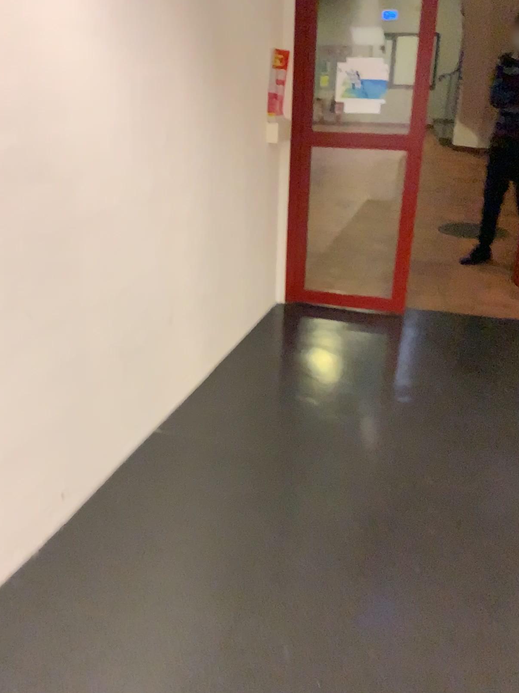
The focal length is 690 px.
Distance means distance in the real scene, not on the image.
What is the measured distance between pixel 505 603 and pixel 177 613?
993 millimetres

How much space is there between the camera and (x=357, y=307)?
4.49 metres

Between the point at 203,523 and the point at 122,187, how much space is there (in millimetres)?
1228

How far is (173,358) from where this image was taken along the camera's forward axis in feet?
10.3

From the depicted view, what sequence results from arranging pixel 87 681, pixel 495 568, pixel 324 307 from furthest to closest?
pixel 324 307 > pixel 495 568 > pixel 87 681

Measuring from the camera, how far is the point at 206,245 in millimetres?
3338

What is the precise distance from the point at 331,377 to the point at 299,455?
80 cm

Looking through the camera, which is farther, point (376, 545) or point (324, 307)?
point (324, 307)

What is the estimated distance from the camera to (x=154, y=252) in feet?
9.23

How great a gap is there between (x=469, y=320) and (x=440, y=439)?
157cm

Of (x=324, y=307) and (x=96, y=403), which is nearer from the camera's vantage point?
(x=96, y=403)

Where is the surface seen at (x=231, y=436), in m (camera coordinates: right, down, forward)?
(-0.12, 0.39, 3.00)

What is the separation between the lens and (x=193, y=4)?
9.67ft

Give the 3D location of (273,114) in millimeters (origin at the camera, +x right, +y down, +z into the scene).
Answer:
(84, -1380, 4114)

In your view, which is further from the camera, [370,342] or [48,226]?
[370,342]

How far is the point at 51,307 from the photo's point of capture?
2.16 meters

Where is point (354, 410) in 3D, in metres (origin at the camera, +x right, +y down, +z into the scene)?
(0.45, 0.30, 3.26)

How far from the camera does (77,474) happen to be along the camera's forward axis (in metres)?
2.45

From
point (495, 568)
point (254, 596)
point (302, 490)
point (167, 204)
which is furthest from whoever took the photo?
point (167, 204)

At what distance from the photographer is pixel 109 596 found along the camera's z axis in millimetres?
2058

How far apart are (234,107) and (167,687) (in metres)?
2.73

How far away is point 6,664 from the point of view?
1.79 m

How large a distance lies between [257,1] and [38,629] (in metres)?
3.31
